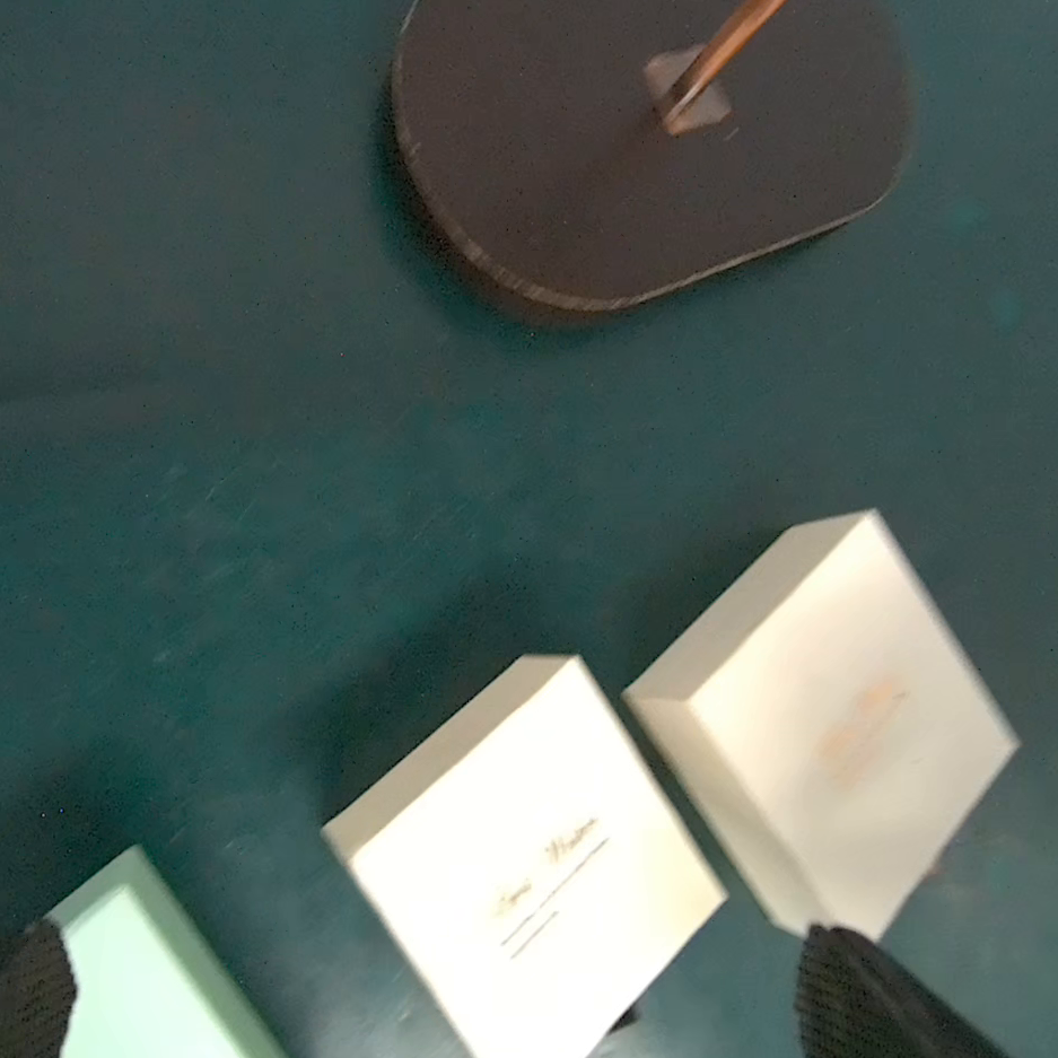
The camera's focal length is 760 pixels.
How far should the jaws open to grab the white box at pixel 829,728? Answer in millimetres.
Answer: 99
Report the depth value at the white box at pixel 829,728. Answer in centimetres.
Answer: 23.1
